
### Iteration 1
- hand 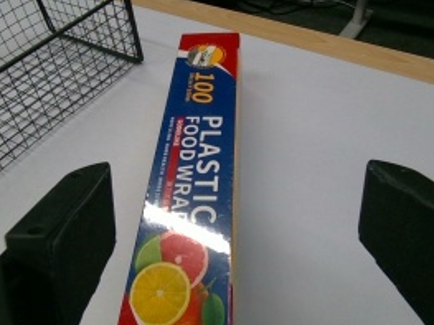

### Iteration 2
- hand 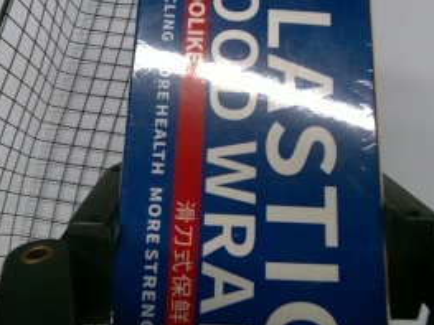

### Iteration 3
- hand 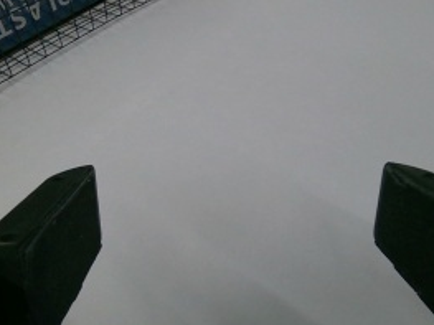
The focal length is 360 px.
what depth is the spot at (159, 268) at roughly 5.6 in
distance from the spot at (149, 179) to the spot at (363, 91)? roughly 5.3 in
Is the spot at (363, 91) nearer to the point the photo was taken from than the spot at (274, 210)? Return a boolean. false
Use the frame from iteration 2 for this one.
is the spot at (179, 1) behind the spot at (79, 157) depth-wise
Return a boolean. false
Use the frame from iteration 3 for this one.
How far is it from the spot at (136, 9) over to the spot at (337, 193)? roughly 8.4 in
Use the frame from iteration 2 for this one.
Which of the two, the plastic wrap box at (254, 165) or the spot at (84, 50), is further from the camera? the spot at (84, 50)
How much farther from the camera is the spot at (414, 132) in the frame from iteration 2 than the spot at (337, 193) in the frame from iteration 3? 2.6 in
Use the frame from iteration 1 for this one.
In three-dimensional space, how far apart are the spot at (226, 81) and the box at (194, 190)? roughly 4.0 in
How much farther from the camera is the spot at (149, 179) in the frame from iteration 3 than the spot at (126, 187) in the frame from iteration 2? 4.3 in
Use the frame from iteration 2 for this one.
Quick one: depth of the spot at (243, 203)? roughly 2.4 in
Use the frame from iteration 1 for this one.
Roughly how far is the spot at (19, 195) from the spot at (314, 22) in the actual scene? roughly 67.1 in
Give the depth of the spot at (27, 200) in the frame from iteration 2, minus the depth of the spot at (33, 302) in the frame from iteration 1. 6.8 in
